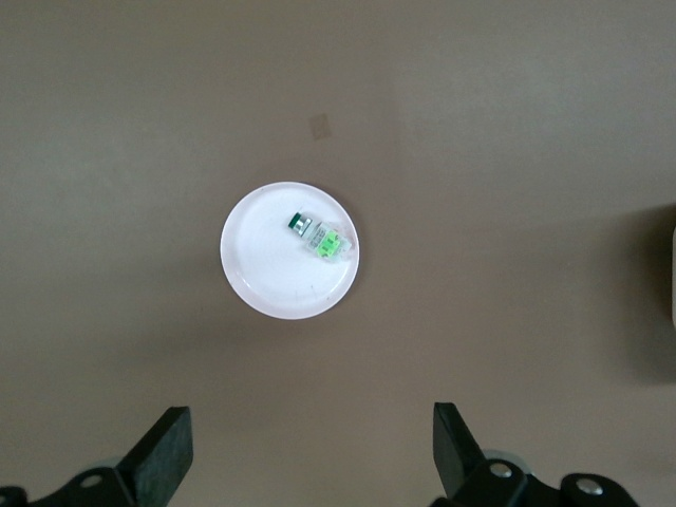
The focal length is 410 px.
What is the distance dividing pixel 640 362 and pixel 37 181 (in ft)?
2.870

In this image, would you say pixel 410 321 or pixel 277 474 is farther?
pixel 277 474

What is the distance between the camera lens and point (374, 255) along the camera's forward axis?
557 millimetres

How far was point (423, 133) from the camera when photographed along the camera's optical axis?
20.60 inches

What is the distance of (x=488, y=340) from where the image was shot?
574 millimetres

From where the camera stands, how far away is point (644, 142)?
51.5cm

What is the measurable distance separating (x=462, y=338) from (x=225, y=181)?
390mm

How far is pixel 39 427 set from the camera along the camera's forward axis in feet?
2.065

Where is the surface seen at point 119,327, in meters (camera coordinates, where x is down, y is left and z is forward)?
(0.102, 0.323, 0.593)

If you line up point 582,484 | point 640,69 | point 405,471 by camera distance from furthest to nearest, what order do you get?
1. point 405,471
2. point 640,69
3. point 582,484

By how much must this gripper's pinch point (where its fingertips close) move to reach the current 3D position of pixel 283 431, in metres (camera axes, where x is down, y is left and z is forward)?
(0.199, 0.077, 0.451)

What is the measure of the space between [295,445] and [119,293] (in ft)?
1.123

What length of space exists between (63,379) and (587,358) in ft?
2.523

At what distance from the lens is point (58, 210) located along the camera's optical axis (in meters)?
0.562

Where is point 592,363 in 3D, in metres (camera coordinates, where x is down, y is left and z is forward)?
(0.150, -0.355, 0.574)

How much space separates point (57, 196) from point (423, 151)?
50.0cm

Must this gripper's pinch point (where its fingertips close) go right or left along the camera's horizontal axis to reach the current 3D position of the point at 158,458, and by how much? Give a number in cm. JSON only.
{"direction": "left", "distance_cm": 4.5}

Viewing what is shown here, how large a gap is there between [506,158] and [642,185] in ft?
0.592

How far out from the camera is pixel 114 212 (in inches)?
22.02

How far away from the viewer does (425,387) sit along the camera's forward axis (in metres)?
0.592

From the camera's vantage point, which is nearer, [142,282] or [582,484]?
[582,484]

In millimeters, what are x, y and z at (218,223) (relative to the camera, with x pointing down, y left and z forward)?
(-47, 167, 557)

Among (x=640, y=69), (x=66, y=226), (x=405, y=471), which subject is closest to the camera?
(x=640, y=69)

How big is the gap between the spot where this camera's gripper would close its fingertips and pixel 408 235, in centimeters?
40.9

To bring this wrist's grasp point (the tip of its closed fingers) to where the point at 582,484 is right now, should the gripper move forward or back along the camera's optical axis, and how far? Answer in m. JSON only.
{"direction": "back", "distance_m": 0.068}

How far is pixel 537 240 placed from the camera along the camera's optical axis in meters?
0.544

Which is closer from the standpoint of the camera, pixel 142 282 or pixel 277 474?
pixel 142 282
